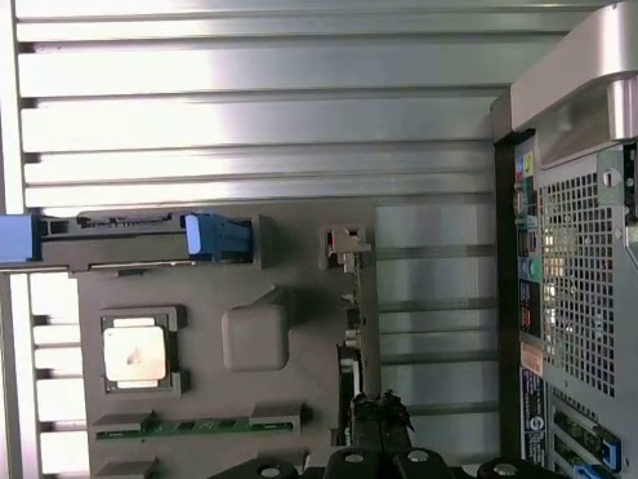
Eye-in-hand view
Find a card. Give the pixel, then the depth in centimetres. (355, 368), 29.9 cm
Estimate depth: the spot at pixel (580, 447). 28.2 cm.
